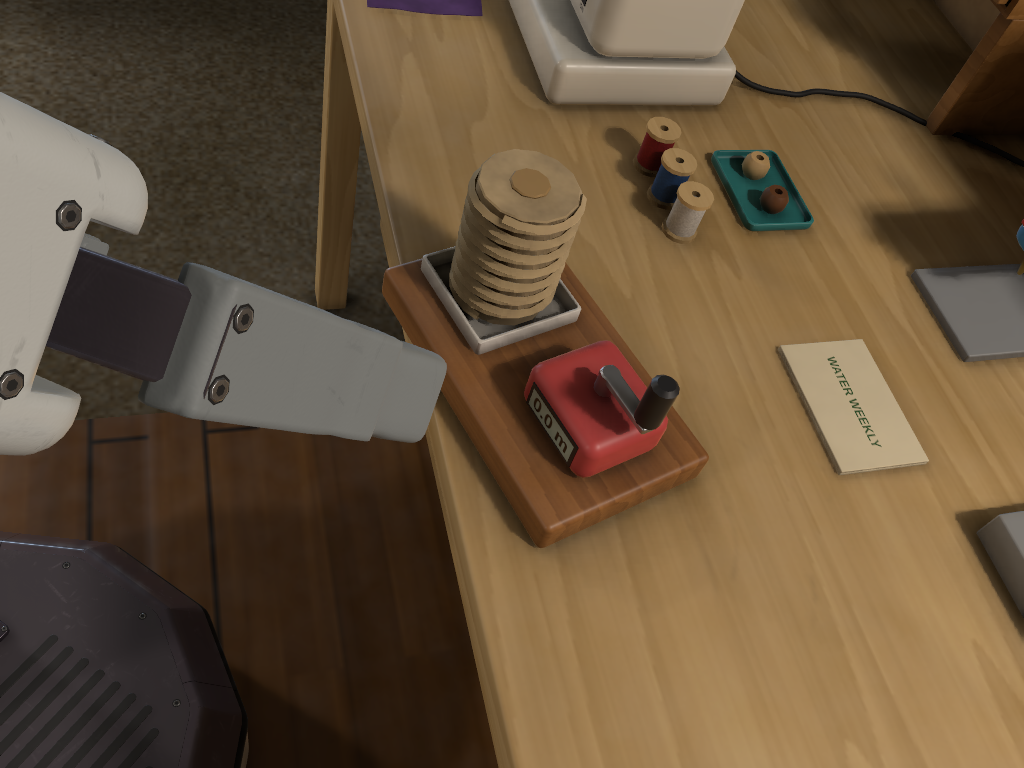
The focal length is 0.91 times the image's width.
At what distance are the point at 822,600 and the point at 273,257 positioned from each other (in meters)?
1.310

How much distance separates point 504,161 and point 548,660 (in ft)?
1.059

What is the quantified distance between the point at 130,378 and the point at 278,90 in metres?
0.785

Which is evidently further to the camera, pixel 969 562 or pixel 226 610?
pixel 226 610

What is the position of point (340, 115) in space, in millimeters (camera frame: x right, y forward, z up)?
(-243, 1323, 380)

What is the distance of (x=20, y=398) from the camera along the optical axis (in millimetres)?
128

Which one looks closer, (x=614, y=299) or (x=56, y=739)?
(x=614, y=299)

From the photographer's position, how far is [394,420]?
0.213 meters

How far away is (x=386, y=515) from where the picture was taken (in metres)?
1.454

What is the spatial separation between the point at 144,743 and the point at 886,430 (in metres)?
0.789

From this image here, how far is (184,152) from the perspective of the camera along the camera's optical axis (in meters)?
1.821

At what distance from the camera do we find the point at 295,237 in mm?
1750

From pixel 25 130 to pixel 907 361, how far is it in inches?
30.70

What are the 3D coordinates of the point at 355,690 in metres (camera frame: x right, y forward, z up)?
(-0.216, 1.290, -0.423)

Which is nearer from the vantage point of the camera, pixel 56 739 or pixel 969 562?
pixel 969 562

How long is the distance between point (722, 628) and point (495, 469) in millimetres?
182

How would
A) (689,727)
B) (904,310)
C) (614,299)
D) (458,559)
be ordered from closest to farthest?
(689,727), (458,559), (614,299), (904,310)

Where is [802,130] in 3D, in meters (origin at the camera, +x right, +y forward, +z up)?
(0.297, 0.955, 0.259)

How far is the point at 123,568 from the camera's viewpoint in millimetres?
1094

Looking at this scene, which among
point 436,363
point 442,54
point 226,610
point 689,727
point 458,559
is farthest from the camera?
point 226,610

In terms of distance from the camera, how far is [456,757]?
1.265m

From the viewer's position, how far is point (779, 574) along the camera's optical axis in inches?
25.33

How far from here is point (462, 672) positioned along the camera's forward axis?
133.5 centimetres
